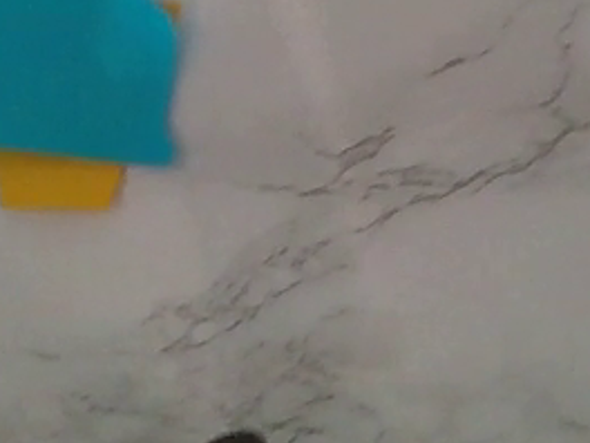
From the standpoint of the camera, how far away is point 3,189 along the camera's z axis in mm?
222

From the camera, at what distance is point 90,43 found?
214mm

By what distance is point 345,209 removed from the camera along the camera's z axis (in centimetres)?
19.2

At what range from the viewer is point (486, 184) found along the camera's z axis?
0.598ft

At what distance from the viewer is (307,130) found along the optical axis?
7.73 inches

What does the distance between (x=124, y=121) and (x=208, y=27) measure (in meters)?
0.03

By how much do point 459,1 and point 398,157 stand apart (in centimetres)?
3.6

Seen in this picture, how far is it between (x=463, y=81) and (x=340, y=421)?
3.00 inches

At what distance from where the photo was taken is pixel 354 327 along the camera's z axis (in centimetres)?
19.1

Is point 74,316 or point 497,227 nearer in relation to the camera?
point 497,227

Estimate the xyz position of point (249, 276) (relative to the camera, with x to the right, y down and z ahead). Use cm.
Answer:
(-1.0, 1.2, 19.9)

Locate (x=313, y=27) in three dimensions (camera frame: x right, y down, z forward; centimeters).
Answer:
(0.4, -4.4, 19.7)

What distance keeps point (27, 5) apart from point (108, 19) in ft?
0.08

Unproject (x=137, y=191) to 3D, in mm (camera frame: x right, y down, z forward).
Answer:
(-37, -8, 210)

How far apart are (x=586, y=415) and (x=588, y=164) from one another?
49 millimetres

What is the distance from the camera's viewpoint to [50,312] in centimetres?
21.6

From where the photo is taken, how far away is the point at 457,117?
0.18 m

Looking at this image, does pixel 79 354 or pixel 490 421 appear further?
pixel 79 354

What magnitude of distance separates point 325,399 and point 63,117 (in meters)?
0.09

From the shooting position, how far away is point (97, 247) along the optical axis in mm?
212

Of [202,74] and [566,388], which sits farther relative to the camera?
[202,74]
